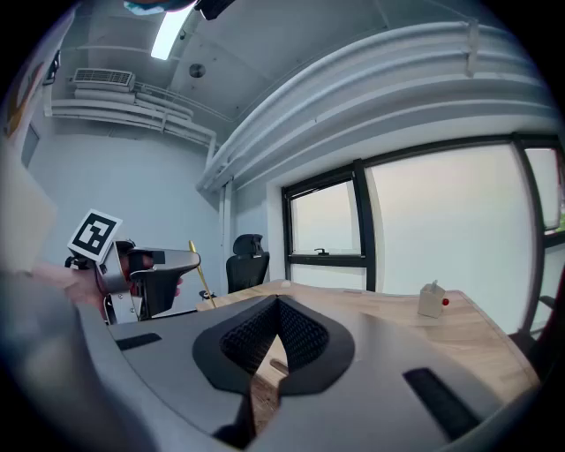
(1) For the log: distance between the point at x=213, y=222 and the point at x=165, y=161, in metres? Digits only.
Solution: 1.11
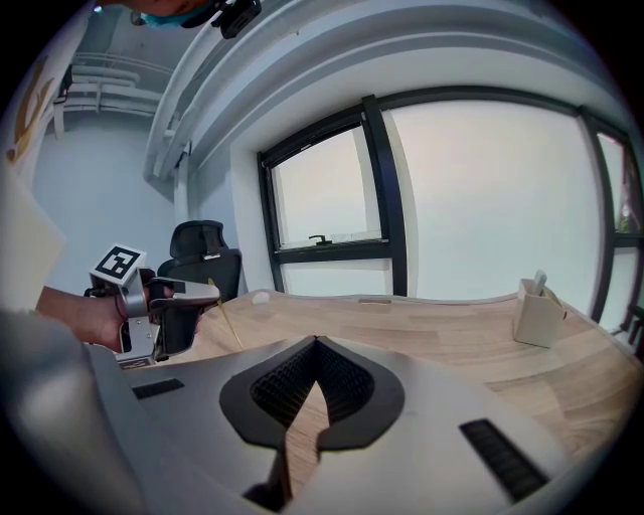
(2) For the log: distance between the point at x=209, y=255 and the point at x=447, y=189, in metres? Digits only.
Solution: 1.19
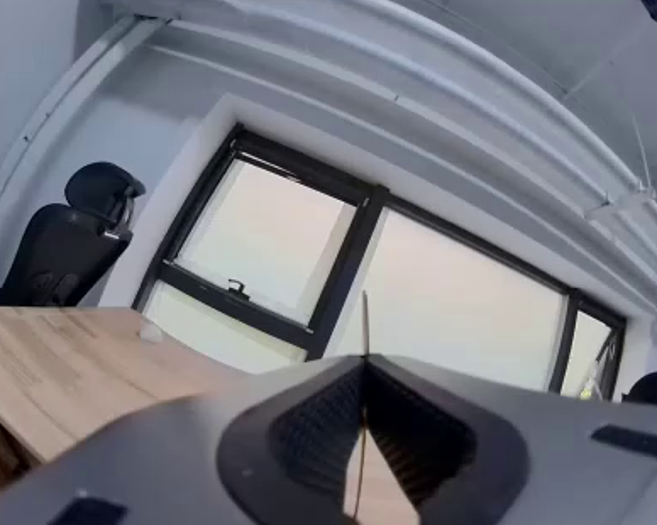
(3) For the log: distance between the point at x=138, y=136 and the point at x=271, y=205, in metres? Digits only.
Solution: 0.72
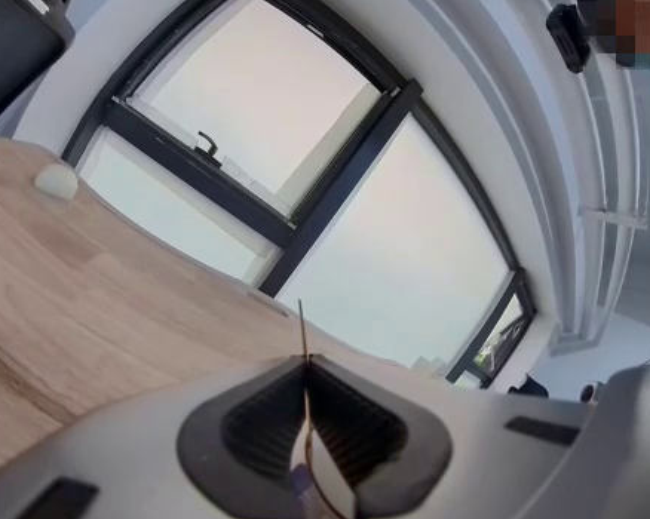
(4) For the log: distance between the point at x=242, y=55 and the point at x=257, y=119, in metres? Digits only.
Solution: 0.26
